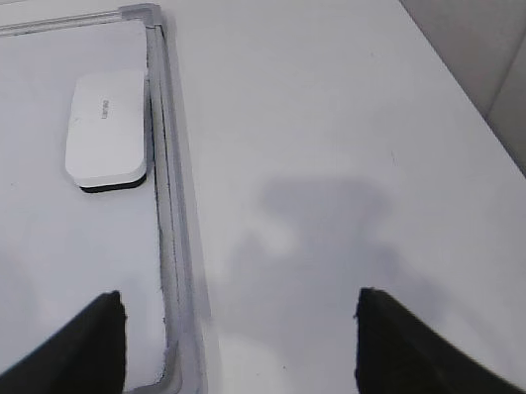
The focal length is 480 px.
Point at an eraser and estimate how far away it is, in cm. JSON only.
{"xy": [107, 132], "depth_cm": 39.4}
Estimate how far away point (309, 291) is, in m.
0.334
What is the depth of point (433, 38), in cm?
54.4
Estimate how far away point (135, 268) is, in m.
0.343
